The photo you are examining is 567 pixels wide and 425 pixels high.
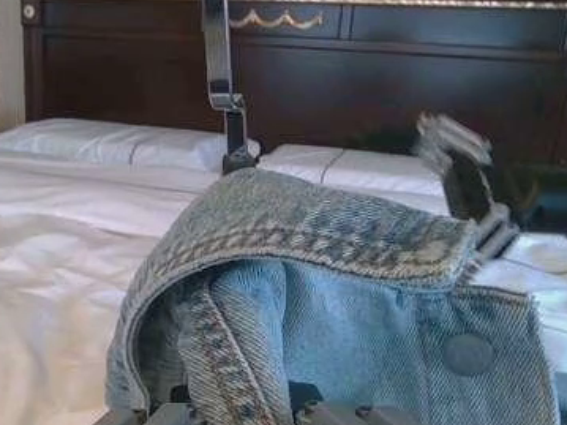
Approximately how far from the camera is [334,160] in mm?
1710

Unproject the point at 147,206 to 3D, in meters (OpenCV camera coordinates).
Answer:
(-0.254, -0.012, 1.146)

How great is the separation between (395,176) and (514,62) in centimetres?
57.9

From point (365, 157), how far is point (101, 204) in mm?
854

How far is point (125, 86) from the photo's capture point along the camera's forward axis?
223.2 centimetres

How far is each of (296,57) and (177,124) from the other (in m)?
0.478

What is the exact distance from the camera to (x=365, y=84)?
2000 millimetres

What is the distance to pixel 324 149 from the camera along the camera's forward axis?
6.099ft

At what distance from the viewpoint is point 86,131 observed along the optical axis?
6.548 feet

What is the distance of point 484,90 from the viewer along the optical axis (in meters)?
1.908

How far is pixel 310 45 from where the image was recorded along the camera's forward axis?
6.626 feet

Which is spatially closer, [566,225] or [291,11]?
[566,225]

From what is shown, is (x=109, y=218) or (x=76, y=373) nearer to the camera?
(x=76, y=373)

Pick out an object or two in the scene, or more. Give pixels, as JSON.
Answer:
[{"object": "denim", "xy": [330, 278]}]

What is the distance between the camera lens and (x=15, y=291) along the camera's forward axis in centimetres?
81.4

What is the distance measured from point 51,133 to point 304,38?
2.815 feet

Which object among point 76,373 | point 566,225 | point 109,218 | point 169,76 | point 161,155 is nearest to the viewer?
point 566,225

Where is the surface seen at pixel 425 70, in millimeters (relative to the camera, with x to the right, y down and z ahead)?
(413, -419, 1943)
